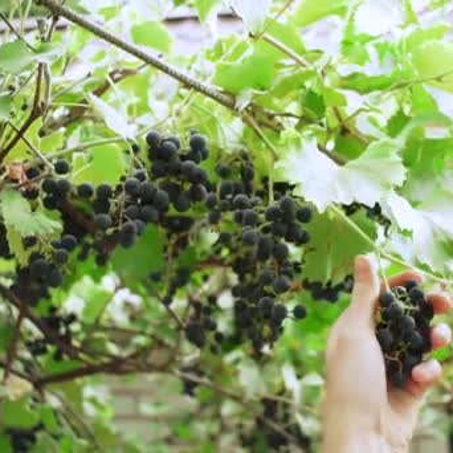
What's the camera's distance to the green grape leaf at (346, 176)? Depth: 1.3 m.
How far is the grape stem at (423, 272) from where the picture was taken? I'd say 1.3 m.
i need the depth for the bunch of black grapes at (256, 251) Roughly 1.4 m from the viewpoint.
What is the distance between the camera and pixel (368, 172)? Approximately 1.3 m.
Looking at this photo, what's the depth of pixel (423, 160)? About 1.5 m from the camera.
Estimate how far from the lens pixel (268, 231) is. Around 1.4 m.
